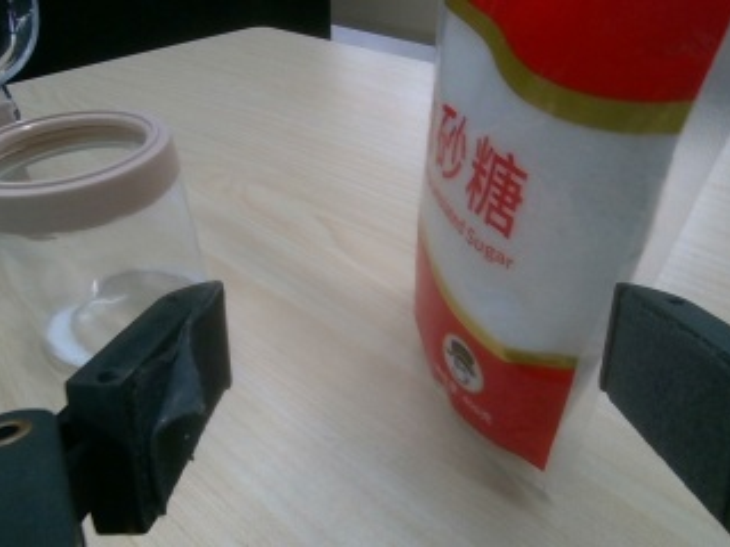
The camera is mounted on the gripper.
Let me know the depth of point 550,399.
A) 15 centimeters B) 26 centimeters
A)
How far back from point 153,372 is point 726,188 along the optical axis?
A) 3 centimeters B) 27 centimeters C) 7 centimeters D) 13 centimeters
B)
Depth of point 576,126 from the viewer?
A) 5 centimeters B) 11 centimeters
B)
Point 578,156 or point 455,265, which one's closer?
A) point 578,156 B) point 455,265
A)
Please compute the straight-line distance between point 598,74 and point 726,188.
A) 139 centimeters B) 15 centimeters C) 66 centimeters D) 31 centimeters
D)
For the log: distance between point 576,126 and point 153,372?
A) 10 centimeters B) 41 centimeters C) 16 centimeters D) 25 centimeters
A)
How far apart are point 578,156 and point 455,265 in real space, point to point?
A) 3 centimeters B) 6 centimeters
B)
